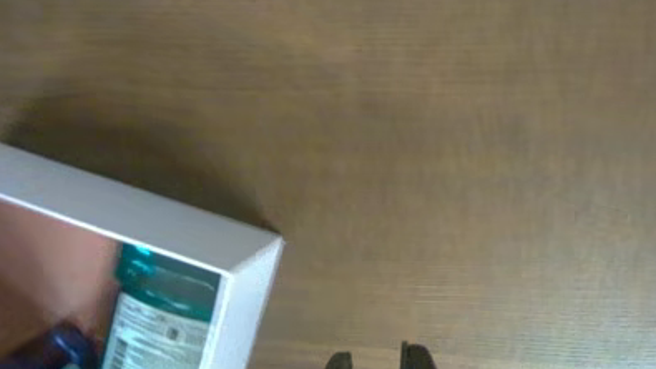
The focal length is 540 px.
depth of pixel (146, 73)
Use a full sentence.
The camera is separated from pixel (146, 73) by 324 mm.

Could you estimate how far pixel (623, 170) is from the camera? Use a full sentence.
Pixel (623, 170) appears at a camera distance of 285 mm.

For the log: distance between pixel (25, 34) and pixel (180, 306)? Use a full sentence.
The distance of pixel (25, 34) from pixel (180, 306) is about 193 mm.

